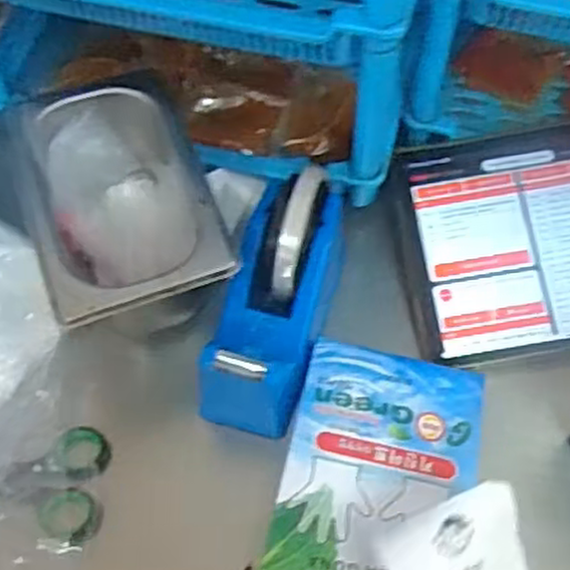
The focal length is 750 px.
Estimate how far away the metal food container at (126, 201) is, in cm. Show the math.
Endpoints: (79, 88), (148, 304)
Actual span ~ 15.5 cm
Span in the image = sqrt((148 - 79)**2 + (304 - 88)**2) = 227 px
Distance = focal length * actual span / span in the image = 750 * 15.5 / 227 = 51.2 cm
